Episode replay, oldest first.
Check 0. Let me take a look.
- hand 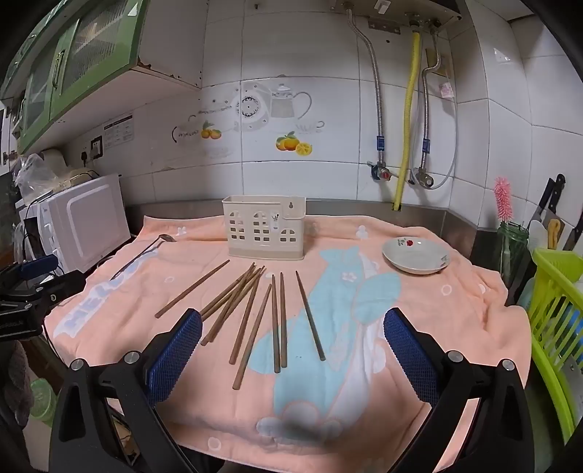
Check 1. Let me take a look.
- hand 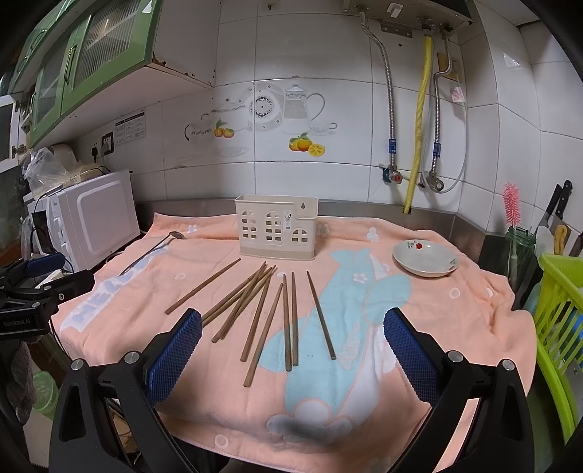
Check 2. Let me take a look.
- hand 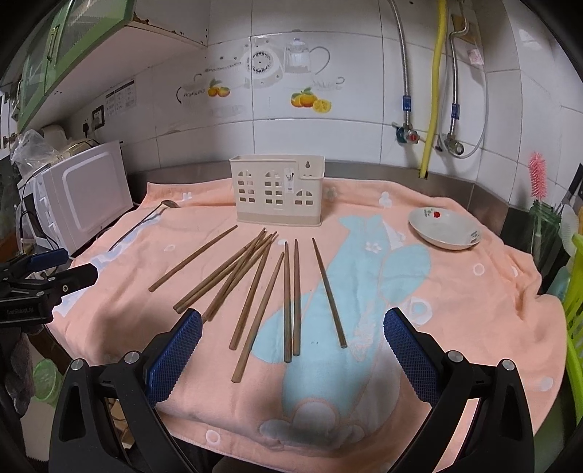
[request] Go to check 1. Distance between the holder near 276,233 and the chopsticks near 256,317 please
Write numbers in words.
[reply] Nine inches.
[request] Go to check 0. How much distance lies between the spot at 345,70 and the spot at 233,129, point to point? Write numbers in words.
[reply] Fourteen inches.
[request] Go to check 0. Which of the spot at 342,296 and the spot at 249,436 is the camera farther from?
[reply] The spot at 342,296.
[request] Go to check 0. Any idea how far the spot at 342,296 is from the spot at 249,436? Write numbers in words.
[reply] Twelve inches.
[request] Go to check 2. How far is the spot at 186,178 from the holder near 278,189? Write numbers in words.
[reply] Thirteen inches.
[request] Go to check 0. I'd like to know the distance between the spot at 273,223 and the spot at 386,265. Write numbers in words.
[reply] Eleven inches.
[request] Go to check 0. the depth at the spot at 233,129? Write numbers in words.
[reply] Twenty-two inches.
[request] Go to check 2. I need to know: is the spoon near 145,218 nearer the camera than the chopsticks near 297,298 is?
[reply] No.
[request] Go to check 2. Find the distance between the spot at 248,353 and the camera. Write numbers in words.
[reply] Nine inches.
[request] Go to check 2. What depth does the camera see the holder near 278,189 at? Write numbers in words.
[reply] Seventeen inches.
